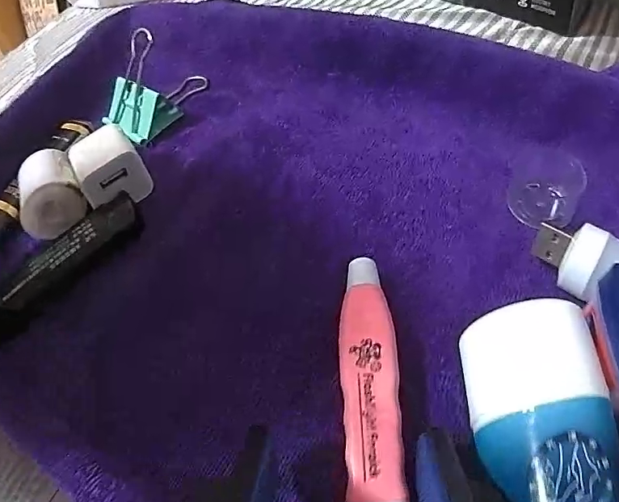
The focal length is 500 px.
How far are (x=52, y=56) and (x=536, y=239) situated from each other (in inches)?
14.81

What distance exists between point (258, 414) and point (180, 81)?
0.189 metres

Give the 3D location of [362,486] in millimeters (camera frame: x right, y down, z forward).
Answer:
(13, 58, 112)

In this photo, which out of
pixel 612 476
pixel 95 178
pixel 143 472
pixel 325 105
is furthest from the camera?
pixel 325 105

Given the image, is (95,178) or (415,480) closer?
(415,480)

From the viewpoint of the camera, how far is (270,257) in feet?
0.570

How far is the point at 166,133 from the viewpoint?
22.9cm

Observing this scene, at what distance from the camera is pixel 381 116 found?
0.688ft

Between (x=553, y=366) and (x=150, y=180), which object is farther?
(x=150, y=180)

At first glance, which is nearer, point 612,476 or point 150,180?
point 612,476

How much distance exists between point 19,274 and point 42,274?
1.2 centimetres

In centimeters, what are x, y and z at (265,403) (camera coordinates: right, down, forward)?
(-1.3, 4.5, 14.1)

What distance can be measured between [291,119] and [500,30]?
147 millimetres

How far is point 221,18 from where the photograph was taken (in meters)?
0.240

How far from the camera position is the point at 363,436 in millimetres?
120

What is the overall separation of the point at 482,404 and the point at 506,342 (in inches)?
0.60

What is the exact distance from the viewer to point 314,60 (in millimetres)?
224

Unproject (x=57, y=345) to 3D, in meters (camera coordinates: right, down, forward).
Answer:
(-0.094, 0.032, 0.166)

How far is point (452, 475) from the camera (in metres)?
0.090

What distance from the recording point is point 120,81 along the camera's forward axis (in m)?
0.233

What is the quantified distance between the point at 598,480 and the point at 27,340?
7.55 inches

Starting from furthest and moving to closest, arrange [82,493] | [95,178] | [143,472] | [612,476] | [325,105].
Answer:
1. [325,105]
2. [95,178]
3. [143,472]
4. [82,493]
5. [612,476]

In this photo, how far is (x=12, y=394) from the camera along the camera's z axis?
0.461 ft
